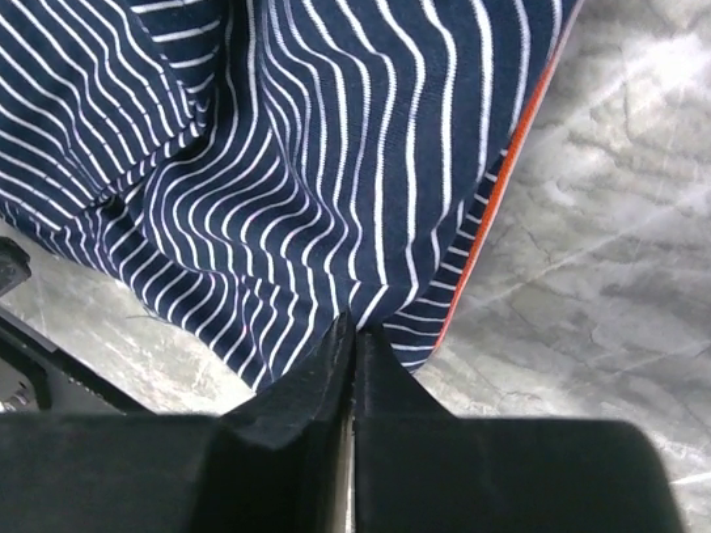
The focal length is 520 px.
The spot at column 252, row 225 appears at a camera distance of 135 mm.
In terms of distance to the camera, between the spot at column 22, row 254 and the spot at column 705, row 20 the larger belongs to the spot at column 22, row 254.
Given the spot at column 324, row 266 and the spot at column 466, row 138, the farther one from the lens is the spot at column 324, row 266.
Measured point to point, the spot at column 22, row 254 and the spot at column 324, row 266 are 146 mm apart.
